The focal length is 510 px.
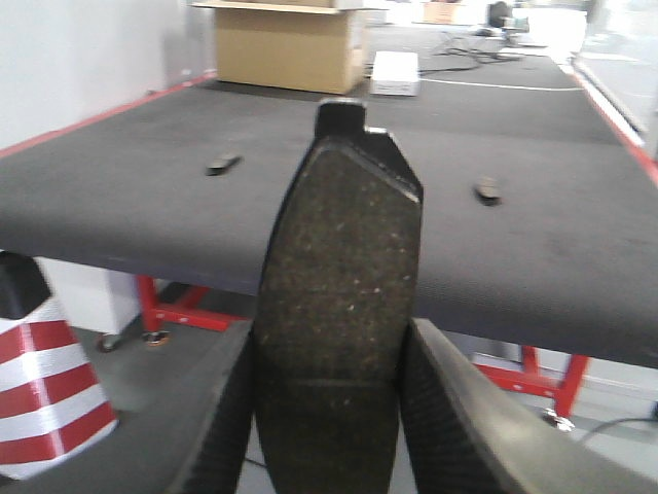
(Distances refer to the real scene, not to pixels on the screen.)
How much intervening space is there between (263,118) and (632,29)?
1.11 m

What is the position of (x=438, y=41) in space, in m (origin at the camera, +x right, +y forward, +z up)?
(0.637, 2.903, 1.084)

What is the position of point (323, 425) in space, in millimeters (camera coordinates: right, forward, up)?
(-1, 120, -46)

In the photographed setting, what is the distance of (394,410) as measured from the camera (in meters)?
0.12

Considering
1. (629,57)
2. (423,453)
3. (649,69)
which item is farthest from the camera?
(629,57)

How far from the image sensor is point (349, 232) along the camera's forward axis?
0.416ft

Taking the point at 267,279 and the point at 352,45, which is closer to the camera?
the point at 267,279

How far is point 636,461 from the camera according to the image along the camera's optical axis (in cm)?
140.8

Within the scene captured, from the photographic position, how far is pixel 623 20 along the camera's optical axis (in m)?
1.60

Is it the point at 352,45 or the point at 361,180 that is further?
the point at 352,45

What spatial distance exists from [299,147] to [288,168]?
130 millimetres

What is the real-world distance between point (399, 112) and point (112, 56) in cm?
80.0

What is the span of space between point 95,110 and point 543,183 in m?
1.13

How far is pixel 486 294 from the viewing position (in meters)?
0.66

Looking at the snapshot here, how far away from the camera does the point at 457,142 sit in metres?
1.19

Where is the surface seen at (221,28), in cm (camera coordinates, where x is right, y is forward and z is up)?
(-33.6, 162.9, 65.0)

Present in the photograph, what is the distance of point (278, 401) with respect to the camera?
0.12 m

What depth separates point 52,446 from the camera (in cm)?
102.5

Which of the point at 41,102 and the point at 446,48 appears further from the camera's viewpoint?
the point at 446,48

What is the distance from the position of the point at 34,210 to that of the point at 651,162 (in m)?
1.20

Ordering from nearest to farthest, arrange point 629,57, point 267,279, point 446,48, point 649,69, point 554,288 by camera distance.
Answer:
point 267,279 → point 554,288 → point 649,69 → point 629,57 → point 446,48

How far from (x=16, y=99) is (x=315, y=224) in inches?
54.76

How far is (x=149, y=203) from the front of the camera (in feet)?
2.73
